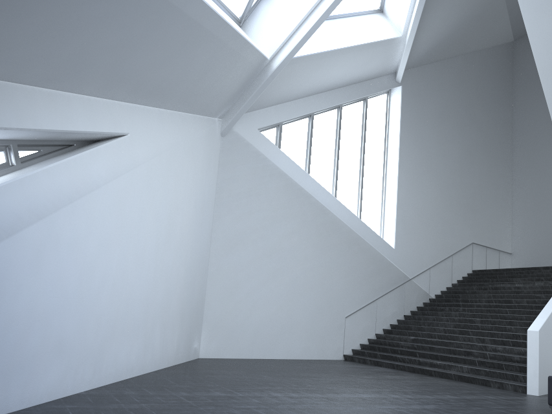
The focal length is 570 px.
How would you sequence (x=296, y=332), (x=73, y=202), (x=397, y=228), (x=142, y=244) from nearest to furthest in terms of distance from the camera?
(x=73, y=202), (x=142, y=244), (x=296, y=332), (x=397, y=228)

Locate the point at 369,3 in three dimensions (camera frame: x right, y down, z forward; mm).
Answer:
(2720, -5935, 16841)

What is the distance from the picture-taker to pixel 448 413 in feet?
25.8

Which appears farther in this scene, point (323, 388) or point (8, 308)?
point (323, 388)

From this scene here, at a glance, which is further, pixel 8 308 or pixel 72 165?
pixel 72 165

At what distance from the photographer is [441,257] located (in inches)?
839

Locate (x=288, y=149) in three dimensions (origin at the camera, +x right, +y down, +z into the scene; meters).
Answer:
(0.37, -1.73, 17.25)

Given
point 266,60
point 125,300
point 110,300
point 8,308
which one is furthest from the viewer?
point 266,60

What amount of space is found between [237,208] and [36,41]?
9531 mm

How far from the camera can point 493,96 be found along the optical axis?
25189 millimetres

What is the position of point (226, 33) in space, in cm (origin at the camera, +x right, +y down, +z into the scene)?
(-82, -290, 967)

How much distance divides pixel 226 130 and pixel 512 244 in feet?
53.1

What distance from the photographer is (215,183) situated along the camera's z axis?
1449 centimetres

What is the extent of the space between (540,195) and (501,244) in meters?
2.63

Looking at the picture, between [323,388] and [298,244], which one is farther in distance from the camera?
[298,244]

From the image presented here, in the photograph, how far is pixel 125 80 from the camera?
8.08m

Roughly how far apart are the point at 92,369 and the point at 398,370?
9.44m

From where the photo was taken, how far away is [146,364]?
9773 millimetres

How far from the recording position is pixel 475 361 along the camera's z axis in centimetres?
1349

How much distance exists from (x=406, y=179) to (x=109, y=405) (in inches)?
612

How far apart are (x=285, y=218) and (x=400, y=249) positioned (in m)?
5.45

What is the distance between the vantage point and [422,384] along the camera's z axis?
1157cm

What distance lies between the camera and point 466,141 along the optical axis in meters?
23.3
